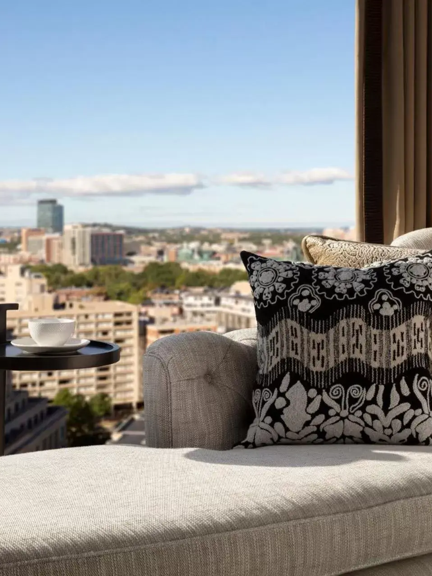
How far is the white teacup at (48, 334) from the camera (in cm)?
212.1
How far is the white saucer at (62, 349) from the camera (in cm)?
213.5
